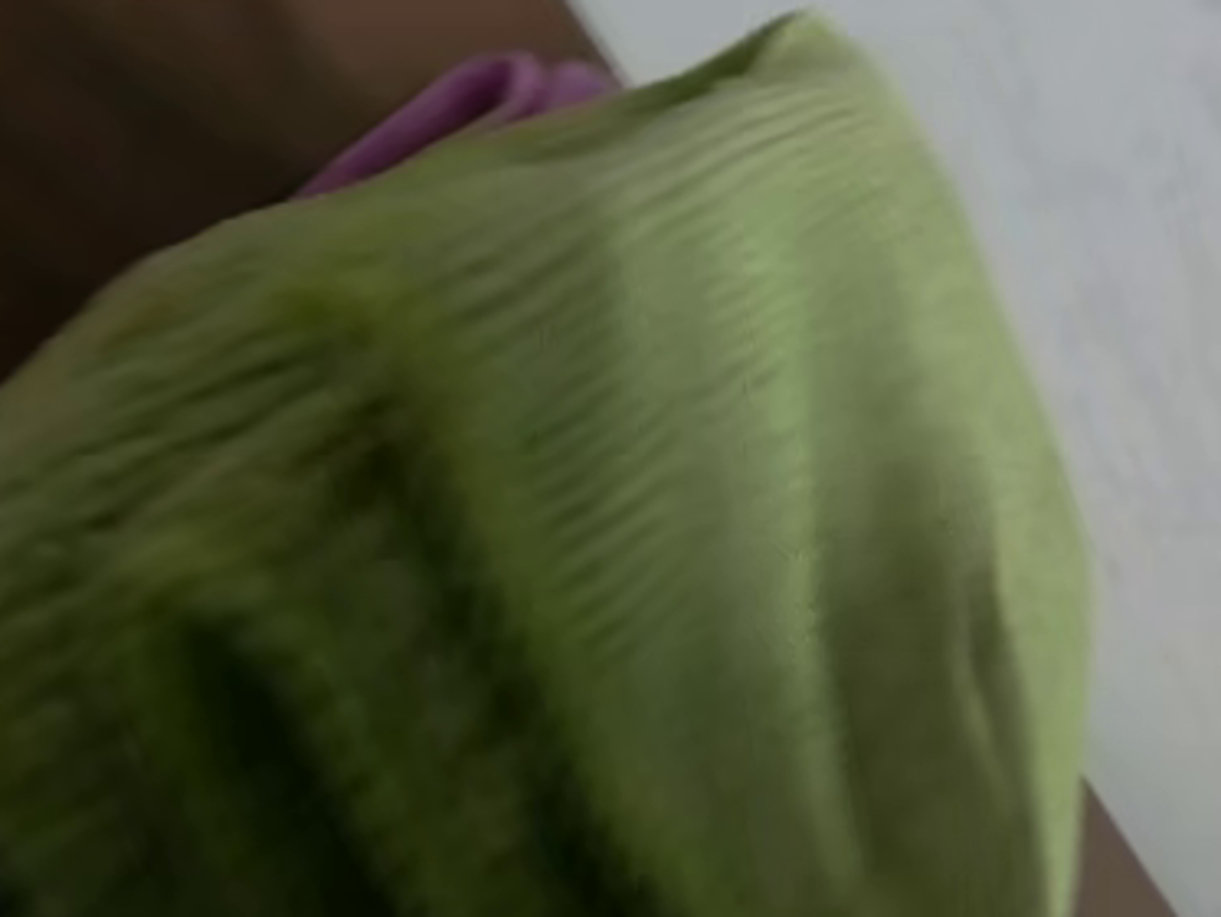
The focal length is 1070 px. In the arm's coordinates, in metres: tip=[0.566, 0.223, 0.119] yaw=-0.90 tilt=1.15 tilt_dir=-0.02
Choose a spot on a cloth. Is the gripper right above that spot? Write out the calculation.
Cloth: at (499, 90)
Where the gripper would land: (76, 772)
Offset right in the picture ≈ 0.050 m
Offset up in the picture ≈ 0.143 m
Picture right, in the arm's axes = (cos(yaw), sin(yaw)) = (cos(-0.90), sin(-0.90)) = (0.622, -0.783)
Picture up, in the arm's axes = (-sin(yaw), cos(yaw)) = (0.783, 0.622)
Move = offset right × picture right + offset up × picture up = 0.050 × (0.622, -0.783) + 0.143 × (0.783, 0.622) = (0.143, 0.050) m
Goal = tip + move = (0.566, 0.223) + (0.143, 0.050) = (0.709, 0.273) m
Length of the move = √(0.143² + 0.050²) = 0.151 m
Lined up (within 0.02 m)? 0.151 ≥ 0.02, so no
